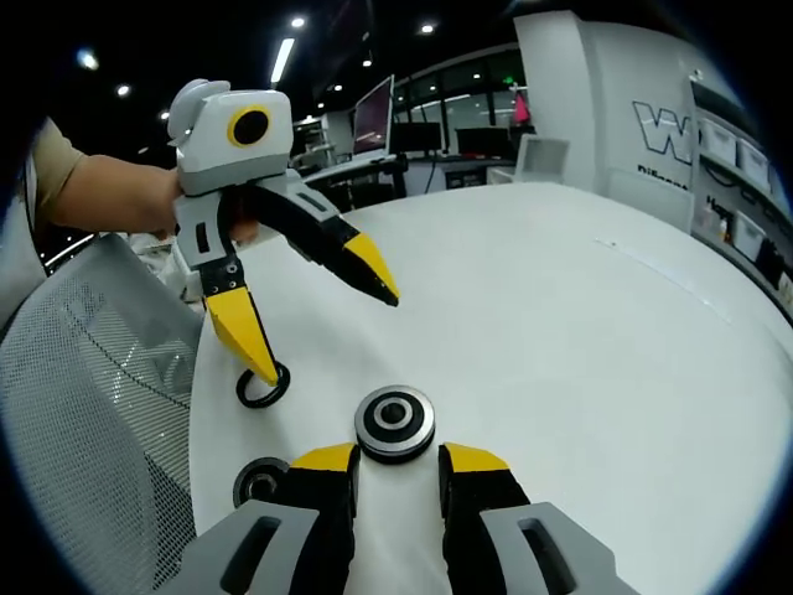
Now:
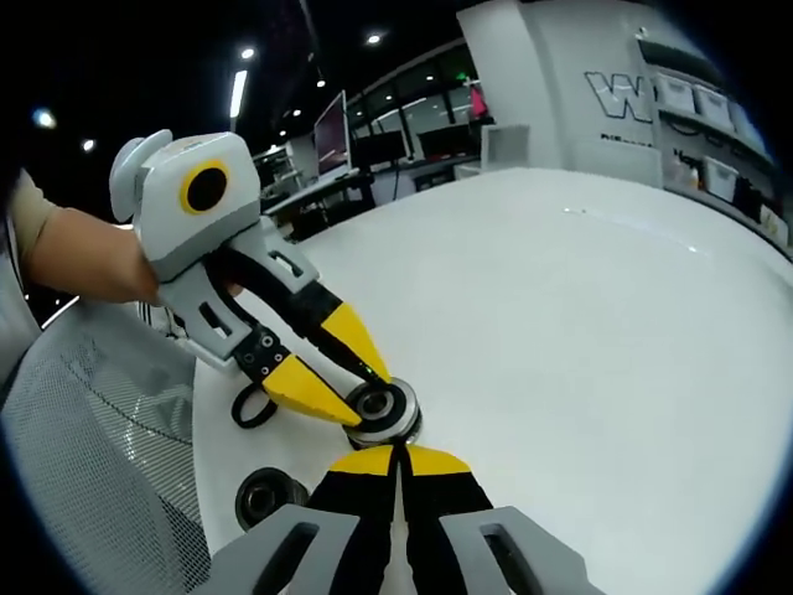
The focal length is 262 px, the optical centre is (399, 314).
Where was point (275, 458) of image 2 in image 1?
[279, 446]
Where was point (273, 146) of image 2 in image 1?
[309, 117]
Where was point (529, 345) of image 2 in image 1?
[546, 373]
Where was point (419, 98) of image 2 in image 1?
[463, 94]
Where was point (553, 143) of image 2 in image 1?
[589, 164]
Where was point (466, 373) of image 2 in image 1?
[483, 391]
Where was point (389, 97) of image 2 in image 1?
[433, 87]
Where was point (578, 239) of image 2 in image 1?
[604, 272]
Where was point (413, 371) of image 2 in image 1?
[430, 379]
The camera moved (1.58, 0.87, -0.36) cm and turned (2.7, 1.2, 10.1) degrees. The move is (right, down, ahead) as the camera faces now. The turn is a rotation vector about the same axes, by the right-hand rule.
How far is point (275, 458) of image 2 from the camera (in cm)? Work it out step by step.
Same point in image 1: (279, 446)
Lens distortion: too large to triangulate
Depth ≈ 13.2 cm
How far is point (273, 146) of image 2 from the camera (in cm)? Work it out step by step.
Same point in image 1: (309, 117)
Lens distortion: too large to triangulate
Depth ≈ 377.2 cm
